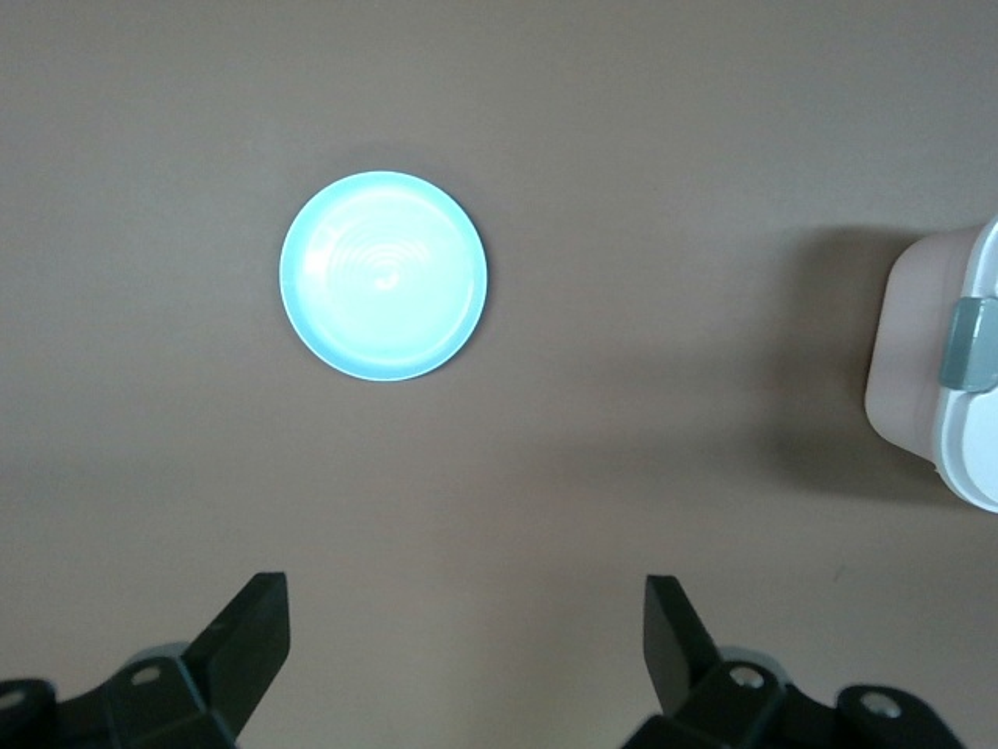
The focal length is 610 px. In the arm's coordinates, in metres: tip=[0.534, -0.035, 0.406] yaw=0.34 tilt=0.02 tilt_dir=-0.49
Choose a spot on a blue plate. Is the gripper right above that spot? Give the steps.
Blue plate: at (382, 256)
Going straight down, the gripper lands at: (488, 402)
Offset right in the image ~ -0.094 m
Offset up in the image ~ 0.137 m
Image right, in the arm's axes = (cos(yaw), sin(yaw)) = (cos(0.34), sin(0.34)) = (0.943, 0.333)
Image up, in the arm's axes = (-sin(yaw), cos(yaw)) = (-0.333, 0.943)
Move = offset right * image right + offset up * image up = -0.094 * (0.943, 0.333) + 0.137 * (-0.333, 0.943) = (-0.134, 0.098) m
Target = tip + move = (0.534, -0.035) + (-0.134, 0.098) = (0.400, 0.063) m
Distance to move = sqrt((-0.134)**2 + 0.098**2) = 0.166 m
Lined up (within 0.02 m)? 0.166 >= 0.02, so no
